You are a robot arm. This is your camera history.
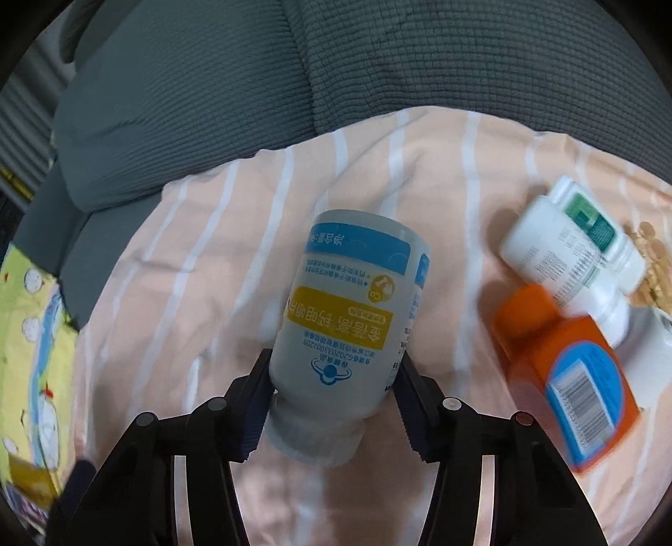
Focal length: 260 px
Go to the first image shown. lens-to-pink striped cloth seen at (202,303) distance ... 18.0 cm
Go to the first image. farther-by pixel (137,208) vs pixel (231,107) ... 13.4 cm
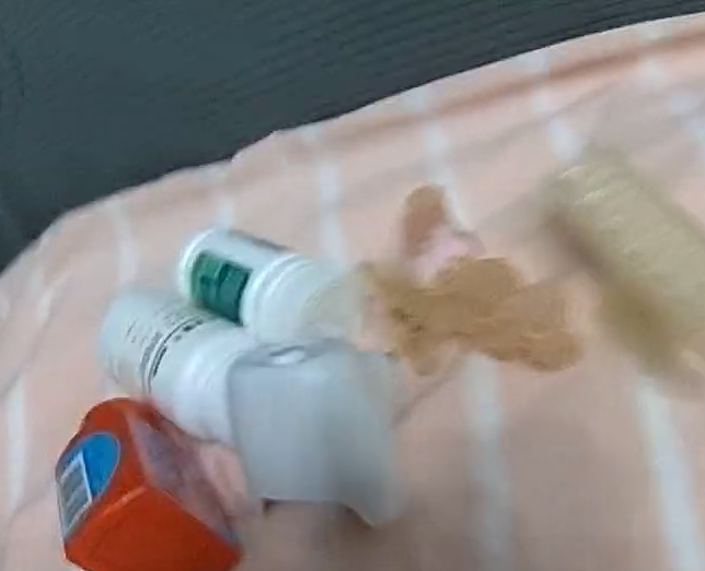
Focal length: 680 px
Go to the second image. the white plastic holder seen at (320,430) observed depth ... 18.3 cm
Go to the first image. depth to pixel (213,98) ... 17.6 cm
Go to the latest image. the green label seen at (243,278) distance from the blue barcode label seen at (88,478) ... 9.5 cm
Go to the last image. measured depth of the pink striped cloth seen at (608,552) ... 16.4 cm
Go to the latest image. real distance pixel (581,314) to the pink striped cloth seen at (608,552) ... 8.3 cm
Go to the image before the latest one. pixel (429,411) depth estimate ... 7.3 cm
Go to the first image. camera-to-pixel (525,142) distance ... 12.8 cm
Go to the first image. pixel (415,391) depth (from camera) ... 8.3 cm
